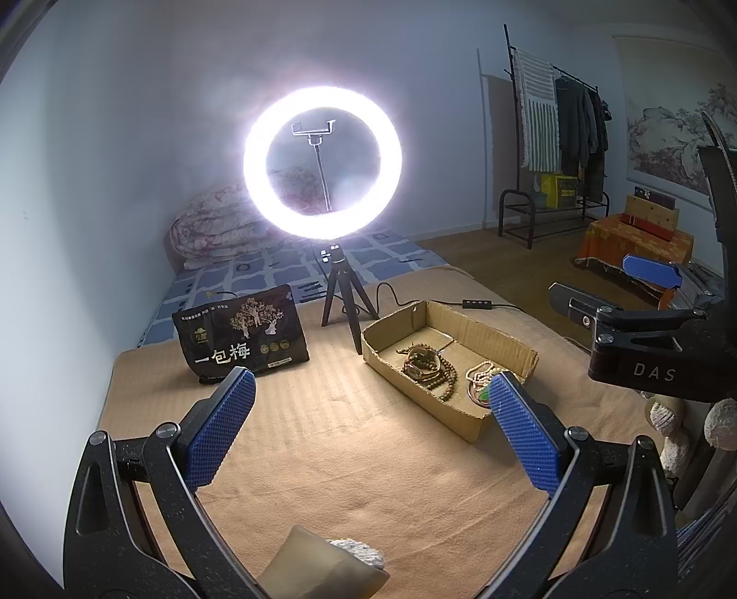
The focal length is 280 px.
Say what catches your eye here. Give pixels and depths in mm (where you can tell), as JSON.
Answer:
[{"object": "dark snack bag", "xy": [241, 333], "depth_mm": 470}, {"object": "leather bracelet", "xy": [422, 361]}, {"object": "small tripod", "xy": [346, 292], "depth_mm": 524}, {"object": "shallow cardboard box", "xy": [479, 331], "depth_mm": 470}, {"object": "folded quilt", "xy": [211, 226], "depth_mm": 1043}, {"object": "brown wooden bead string", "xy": [442, 373]}]

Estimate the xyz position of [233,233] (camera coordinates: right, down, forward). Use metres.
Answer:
(-0.582, -0.244, 1.100)

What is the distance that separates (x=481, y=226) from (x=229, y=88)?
2.113 meters

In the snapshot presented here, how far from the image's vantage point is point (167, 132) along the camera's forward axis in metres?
1.032

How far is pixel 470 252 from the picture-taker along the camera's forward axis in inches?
70.43

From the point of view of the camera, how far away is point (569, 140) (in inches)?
62.74

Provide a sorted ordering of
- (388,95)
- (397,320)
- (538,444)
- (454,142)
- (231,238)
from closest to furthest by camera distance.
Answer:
(538,444), (397,320), (231,238), (388,95), (454,142)

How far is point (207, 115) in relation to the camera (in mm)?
1157

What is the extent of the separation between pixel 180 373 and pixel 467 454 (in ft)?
1.818

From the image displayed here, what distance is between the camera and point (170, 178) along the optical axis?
43.30 inches

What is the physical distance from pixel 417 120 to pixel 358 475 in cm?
196.1

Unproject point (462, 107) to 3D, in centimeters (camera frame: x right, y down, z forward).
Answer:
(68.8, -135.8, 170.6)

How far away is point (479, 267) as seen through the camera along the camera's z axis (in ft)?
5.180

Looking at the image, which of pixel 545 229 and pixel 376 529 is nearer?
pixel 376 529

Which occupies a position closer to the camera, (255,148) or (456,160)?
(255,148)

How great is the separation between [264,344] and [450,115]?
1.993 metres

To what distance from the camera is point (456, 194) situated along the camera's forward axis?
79.39 inches

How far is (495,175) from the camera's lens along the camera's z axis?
6.758ft
